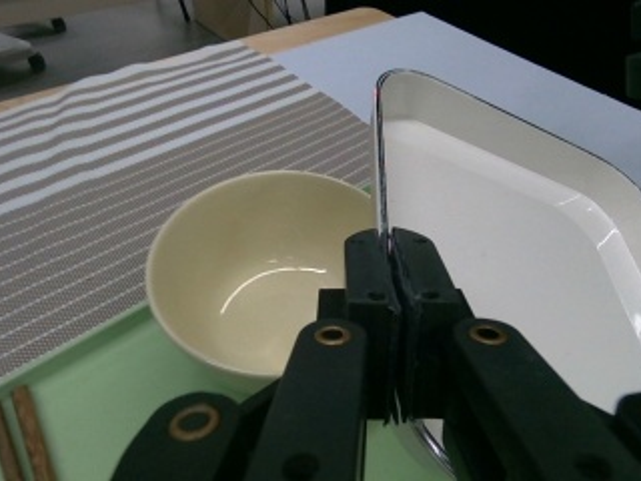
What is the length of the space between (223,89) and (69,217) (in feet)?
0.647

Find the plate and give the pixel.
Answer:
(517, 249)

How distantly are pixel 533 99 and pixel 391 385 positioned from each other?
461mm

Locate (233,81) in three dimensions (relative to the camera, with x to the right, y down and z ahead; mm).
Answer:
(-87, -160, 441)

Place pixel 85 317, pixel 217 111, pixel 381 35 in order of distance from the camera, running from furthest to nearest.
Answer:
1. pixel 381 35
2. pixel 217 111
3. pixel 85 317

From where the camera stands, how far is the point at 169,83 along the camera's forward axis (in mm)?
433

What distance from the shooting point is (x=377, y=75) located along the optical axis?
467 millimetres

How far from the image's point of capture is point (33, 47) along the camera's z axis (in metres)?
1.564

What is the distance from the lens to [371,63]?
0.485 meters

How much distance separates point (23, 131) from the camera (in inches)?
14.60

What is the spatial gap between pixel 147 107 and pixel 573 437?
16.82 inches

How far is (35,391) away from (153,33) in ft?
6.448

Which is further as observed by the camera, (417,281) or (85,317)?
(85,317)

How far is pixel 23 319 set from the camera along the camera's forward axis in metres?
0.253

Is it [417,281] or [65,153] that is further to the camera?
[65,153]

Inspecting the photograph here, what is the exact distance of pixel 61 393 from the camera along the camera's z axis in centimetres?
22.4

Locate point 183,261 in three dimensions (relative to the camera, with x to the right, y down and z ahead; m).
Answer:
(-0.069, 0.011, 0.224)

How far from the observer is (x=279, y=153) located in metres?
0.367
